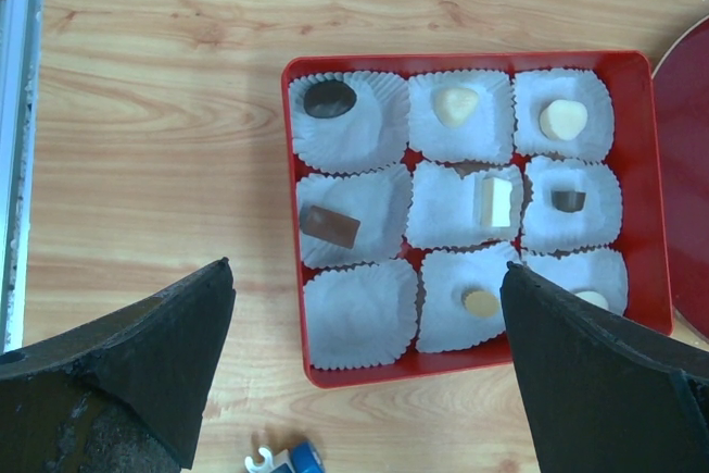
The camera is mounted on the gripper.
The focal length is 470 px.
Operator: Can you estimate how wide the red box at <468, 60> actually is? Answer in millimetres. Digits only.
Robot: 254
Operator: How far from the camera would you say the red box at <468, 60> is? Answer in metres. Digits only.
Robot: 0.323
